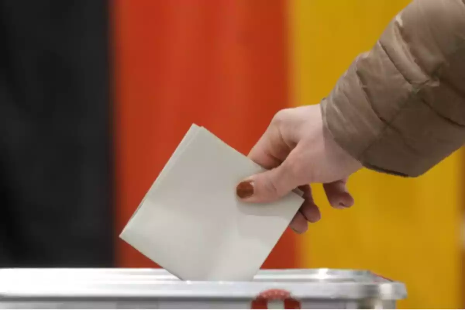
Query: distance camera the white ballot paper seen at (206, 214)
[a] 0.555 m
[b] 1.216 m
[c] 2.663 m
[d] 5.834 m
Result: a
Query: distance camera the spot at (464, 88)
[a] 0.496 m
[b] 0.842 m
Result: a
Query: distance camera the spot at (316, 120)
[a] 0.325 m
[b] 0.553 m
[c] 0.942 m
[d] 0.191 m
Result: b
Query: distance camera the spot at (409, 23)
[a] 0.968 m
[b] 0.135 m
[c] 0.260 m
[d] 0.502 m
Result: d
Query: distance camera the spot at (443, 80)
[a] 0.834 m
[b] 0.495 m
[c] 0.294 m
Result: b
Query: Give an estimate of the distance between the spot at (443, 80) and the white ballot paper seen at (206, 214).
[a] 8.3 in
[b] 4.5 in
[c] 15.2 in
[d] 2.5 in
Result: a
